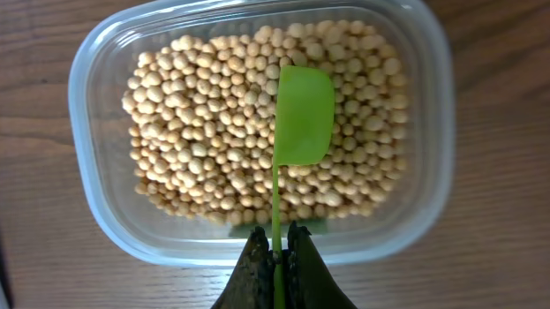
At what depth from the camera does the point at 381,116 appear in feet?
0.428

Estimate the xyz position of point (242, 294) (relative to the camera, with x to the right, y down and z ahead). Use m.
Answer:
(-0.007, 0.030, 0.062)

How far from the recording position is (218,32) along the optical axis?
0.141 metres

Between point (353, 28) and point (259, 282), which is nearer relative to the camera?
point (259, 282)

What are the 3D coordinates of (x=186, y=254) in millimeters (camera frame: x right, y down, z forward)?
(-43, 49, 138)

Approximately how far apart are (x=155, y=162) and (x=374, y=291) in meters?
0.168

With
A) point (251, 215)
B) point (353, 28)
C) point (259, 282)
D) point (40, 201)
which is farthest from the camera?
point (40, 201)

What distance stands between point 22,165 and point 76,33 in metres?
0.111

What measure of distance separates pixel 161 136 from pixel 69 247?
6.14 inches

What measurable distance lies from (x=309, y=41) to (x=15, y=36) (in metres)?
0.215

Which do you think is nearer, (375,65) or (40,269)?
(375,65)

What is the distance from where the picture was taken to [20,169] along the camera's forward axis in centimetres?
21.6

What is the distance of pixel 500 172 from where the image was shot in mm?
179

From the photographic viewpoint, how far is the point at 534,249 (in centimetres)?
18.3

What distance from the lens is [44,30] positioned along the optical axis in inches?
7.76

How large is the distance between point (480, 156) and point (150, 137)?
194 mm

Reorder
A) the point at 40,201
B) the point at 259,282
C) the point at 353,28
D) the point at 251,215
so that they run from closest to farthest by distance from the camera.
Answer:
the point at 259,282
the point at 353,28
the point at 251,215
the point at 40,201

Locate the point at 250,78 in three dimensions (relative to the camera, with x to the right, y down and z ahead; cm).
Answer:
(-1.2, -3.7, 13.9)

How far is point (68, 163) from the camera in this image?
211 millimetres

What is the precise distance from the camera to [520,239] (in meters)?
0.183

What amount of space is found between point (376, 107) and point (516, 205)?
12.8 cm

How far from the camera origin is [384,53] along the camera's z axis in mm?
124

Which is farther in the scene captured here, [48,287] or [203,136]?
[48,287]
